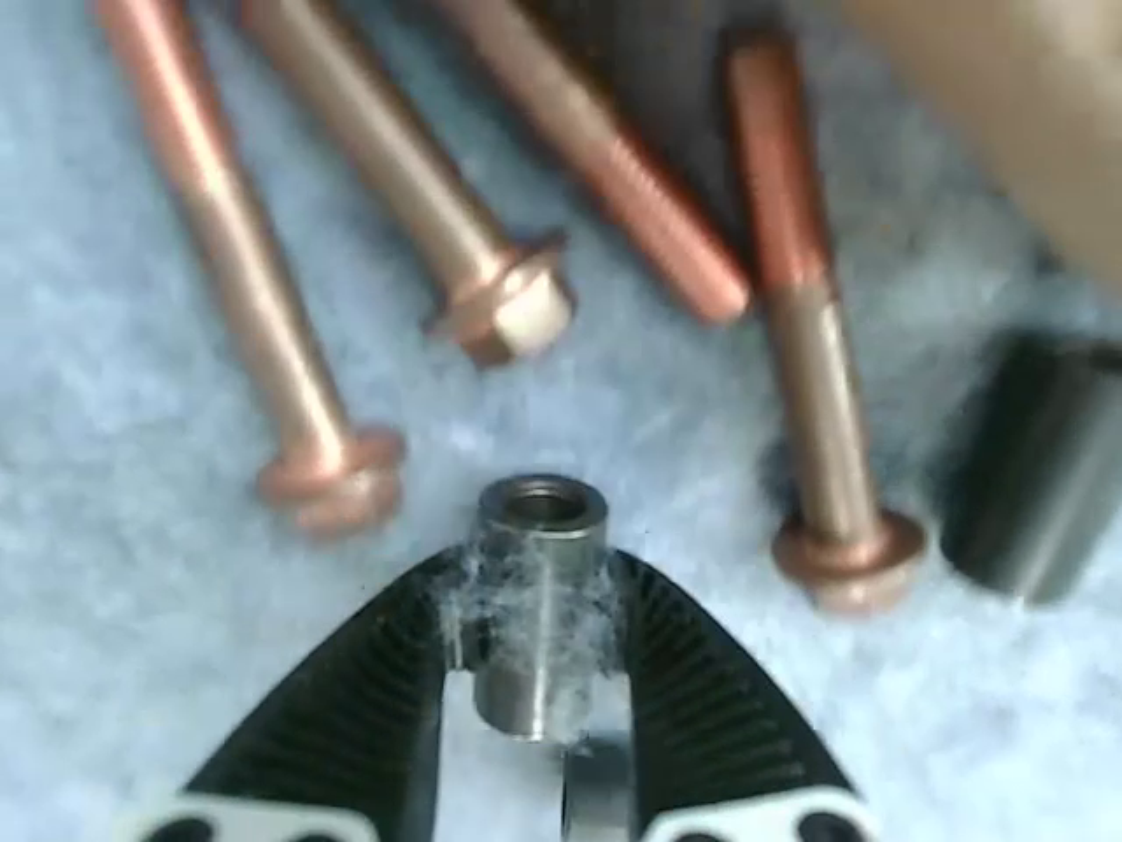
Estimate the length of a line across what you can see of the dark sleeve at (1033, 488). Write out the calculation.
Physical span ~ 3.4 cm
Edge pixels: (999, 591), (1084, 337)
Span in pixels = sqrt((1084 - 999)**2 + (591 - 337)**2) = 268 px
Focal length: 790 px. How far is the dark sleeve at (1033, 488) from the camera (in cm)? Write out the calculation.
Depth = focal length * physical span / span in pixels = 790 * 3.4 / 268 = 10.0 cm
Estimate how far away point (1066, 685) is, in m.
0.131
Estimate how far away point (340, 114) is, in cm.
8.2
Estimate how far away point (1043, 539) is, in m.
0.101
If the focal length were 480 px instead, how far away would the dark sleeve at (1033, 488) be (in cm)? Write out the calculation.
Depth = focal length * physical span / span in pixels = 480 * 3.4 / 268 = 6.1 cm
